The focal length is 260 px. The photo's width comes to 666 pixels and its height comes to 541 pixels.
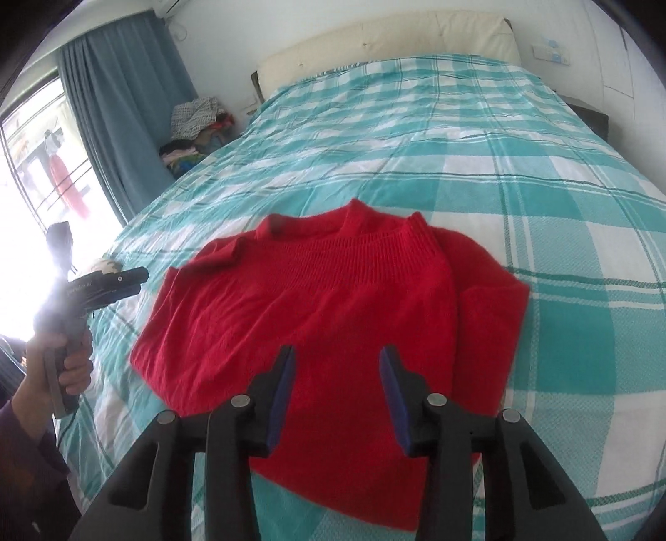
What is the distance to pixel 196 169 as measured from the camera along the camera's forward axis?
1089mm

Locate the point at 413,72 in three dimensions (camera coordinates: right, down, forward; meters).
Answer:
(0.358, -0.990, 0.843)

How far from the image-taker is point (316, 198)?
1.175 ft

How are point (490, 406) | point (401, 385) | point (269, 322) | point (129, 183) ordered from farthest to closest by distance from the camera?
point (129, 183) → point (269, 322) → point (490, 406) → point (401, 385)

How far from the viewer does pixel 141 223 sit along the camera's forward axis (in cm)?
74.8

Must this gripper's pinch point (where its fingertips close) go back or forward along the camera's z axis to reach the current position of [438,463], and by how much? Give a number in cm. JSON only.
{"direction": "back", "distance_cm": 7.9}

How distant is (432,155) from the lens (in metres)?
0.359

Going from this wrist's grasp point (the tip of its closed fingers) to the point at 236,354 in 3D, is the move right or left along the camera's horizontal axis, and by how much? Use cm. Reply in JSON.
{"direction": "left", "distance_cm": 8.8}

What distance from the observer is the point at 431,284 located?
0.182 m

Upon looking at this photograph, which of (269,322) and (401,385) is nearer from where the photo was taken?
(401,385)

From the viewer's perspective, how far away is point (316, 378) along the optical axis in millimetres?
168

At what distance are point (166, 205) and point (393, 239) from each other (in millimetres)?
896

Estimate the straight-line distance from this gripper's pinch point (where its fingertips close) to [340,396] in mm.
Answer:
44

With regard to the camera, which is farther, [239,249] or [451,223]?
[239,249]

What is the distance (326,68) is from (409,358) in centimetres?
160.9

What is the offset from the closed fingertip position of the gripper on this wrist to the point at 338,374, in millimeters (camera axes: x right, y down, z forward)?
(0, 23, 37)

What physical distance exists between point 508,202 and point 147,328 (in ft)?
1.556

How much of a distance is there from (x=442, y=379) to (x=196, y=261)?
0.341 m

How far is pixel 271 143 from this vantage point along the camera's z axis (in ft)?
2.762

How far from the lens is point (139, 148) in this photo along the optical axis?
4.363 ft

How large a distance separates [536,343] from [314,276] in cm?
20.2

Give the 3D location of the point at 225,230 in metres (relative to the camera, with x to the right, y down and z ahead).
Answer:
(-0.183, -0.091, 0.388)

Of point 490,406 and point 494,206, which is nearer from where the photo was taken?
point 490,406

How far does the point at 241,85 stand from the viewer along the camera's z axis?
153.6 cm

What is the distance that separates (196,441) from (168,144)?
2442 millimetres

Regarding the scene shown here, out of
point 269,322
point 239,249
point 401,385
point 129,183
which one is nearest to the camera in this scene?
point 401,385

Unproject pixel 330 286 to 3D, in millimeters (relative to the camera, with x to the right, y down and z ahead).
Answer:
(-5, 1, 230)
